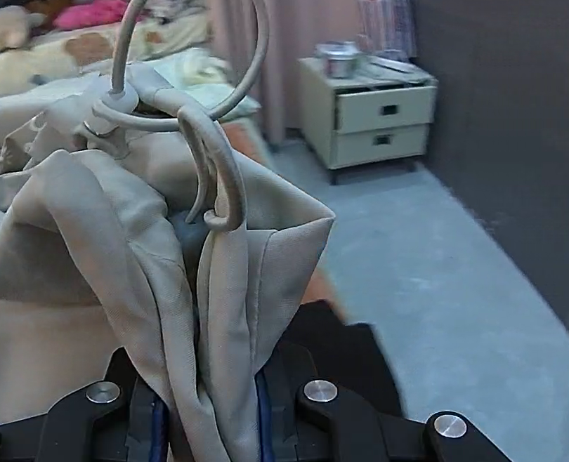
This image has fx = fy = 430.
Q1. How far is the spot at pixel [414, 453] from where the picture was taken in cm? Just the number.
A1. 7.1

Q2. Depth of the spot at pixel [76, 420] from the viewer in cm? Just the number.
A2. 6.7

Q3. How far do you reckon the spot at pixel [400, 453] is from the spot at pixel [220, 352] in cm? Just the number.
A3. 4.1

